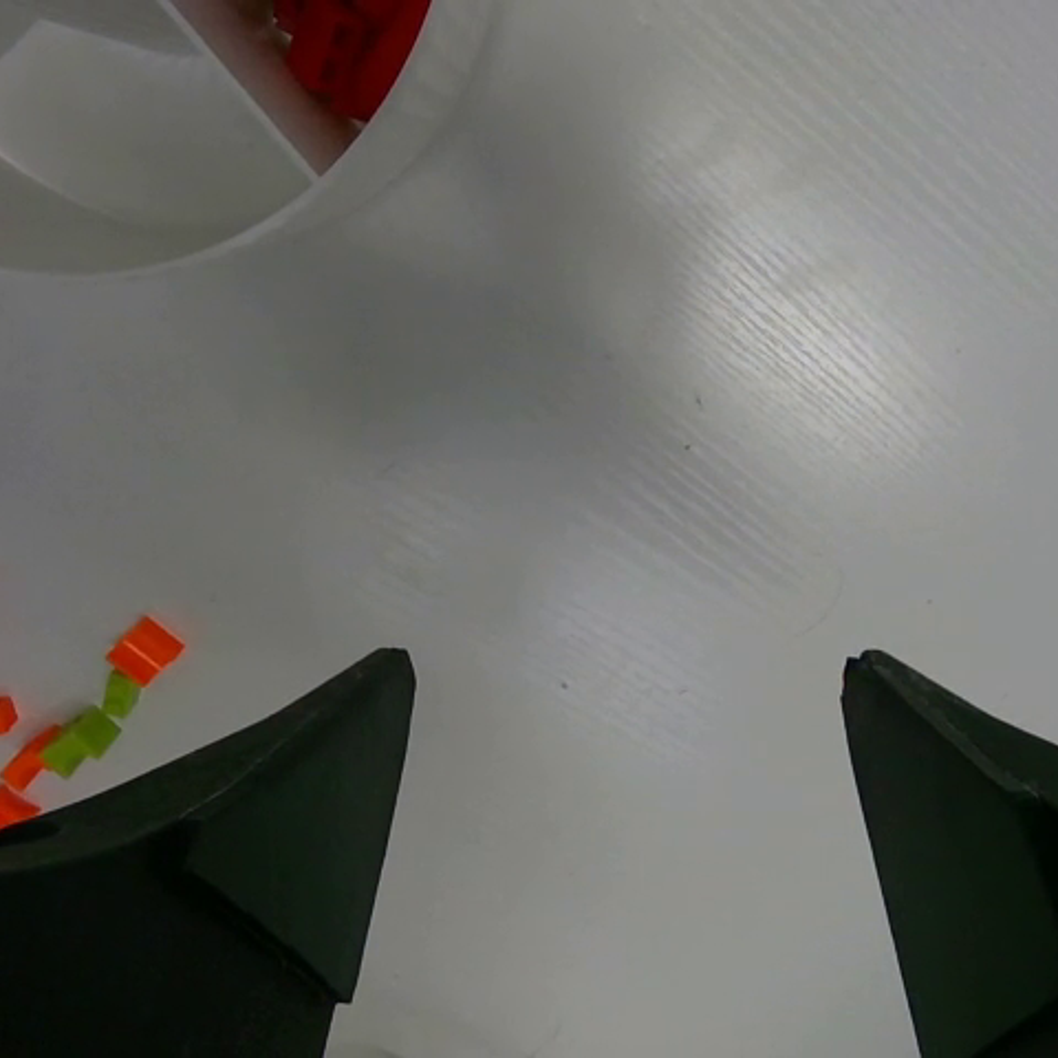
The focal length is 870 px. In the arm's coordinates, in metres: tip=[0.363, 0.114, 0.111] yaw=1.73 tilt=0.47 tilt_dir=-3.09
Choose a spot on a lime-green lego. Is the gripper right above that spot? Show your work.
Lime-green lego: at (120, 699)
Going straight down, the gripper lands at: (606, 452)
Error right in the image ≈ -0.161 m
Error up in the image ≈ -0.080 m
Image right, in the arm's axes = (cos(yaw), sin(yaw)) = (cos(1.73), sin(1.73)) = (-0.159, 0.987)
Image up, in the arm's axes = (-sin(yaw), cos(yaw)) = (-0.987, -0.159)
Move = error right × image right + error up × image up = -0.161 × (-0.159, 0.987) + (-0.080) × (-0.987, -0.159) = (0.105, -0.146) m
Goal = tip + move = (0.363, 0.114) + (0.105, -0.146) = (0.468, -0.032) m
Length of the move = √(0.105² + (-0.146)²) = 0.180 m
Lined up (within 0.02 m)? 0.180 ≥ 0.02, so no
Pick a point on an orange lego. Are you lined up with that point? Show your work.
Orange lego: at (148, 649)
Going straight down, the gripper lands at: (606, 452)
Error right in the image ≈ -0.149 m
Error up in the image ≈ -0.063 m
Image right, in the arm's axes = (cos(yaw), sin(yaw)) = (cos(1.73), sin(1.73)) = (-0.159, 0.987)
Image up, in the arm's axes = (-sin(yaw), cos(yaw)) = (-0.987, -0.159)
Move = error right × image right + error up × image up = -0.149 × (-0.159, 0.987) + (-0.063) × (-0.987, -0.159) = (0.086, -0.137) m
Goal = tip + move = (0.363, 0.114) + (0.086, -0.137) = (0.449, -0.023) m
Length of the move = √(0.086² + (-0.137)²) = 0.162 m
Lined up (within 0.02 m)? 0.162 ≥ 0.02, so no
